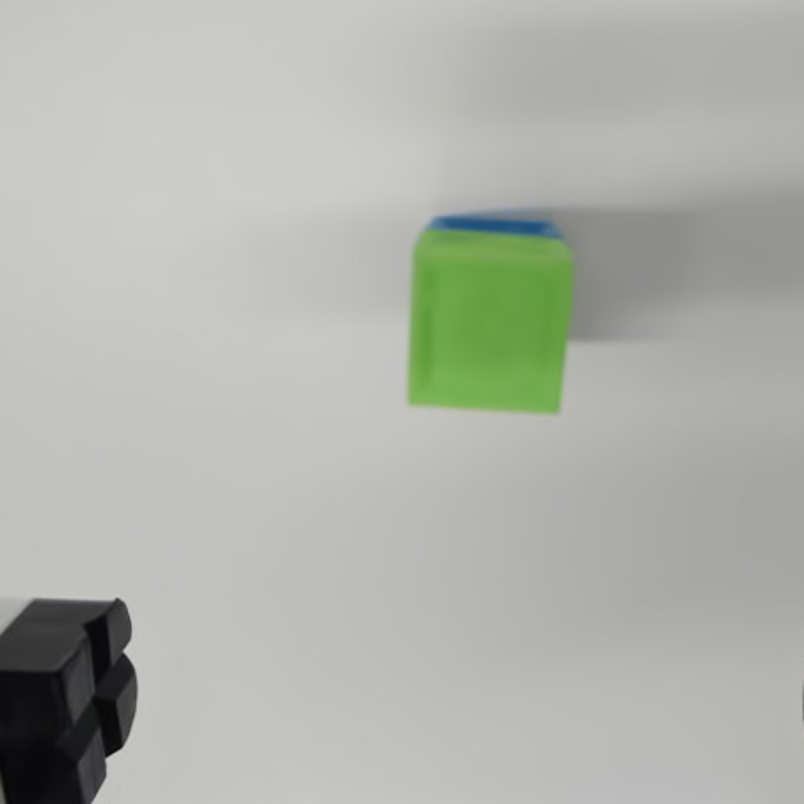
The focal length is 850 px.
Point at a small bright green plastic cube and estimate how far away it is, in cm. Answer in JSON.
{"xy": [493, 294], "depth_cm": 28.5}
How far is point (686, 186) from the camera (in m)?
0.38
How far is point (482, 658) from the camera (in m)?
0.45
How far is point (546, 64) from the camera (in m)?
0.36
